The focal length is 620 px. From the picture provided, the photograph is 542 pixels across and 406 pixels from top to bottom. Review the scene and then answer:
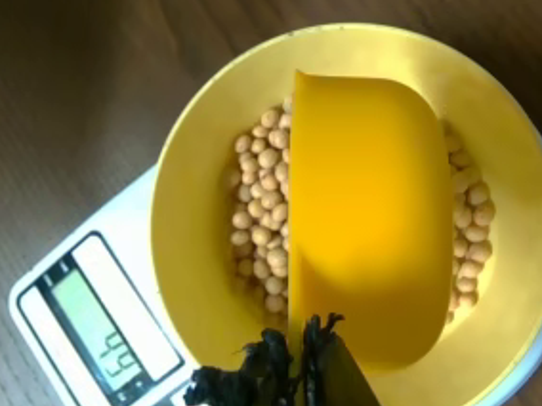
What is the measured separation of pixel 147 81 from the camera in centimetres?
28.2

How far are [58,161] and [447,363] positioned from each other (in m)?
0.20

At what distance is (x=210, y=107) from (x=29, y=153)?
0.14 meters

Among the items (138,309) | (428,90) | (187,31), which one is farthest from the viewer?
(187,31)

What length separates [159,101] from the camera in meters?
0.28

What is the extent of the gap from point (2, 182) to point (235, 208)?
5.60 inches

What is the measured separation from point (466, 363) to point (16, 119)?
0.754 feet

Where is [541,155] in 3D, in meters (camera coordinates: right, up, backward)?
(0.072, 0.013, -0.162)

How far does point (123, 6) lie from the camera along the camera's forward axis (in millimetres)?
286

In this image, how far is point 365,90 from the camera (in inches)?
5.16

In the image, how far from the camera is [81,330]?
0.27 metres

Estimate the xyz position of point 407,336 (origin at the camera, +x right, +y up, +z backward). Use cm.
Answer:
(2.6, -2.5, -11.8)

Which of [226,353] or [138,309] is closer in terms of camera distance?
[226,353]

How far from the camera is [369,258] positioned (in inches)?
4.49

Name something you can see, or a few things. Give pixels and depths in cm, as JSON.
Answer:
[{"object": "scoop", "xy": [369, 218], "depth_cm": 11.5}, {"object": "bowl", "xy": [184, 162], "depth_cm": 19.7}]

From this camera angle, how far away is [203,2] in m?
0.28

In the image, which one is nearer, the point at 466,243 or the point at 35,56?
the point at 466,243

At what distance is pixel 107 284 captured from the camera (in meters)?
0.26
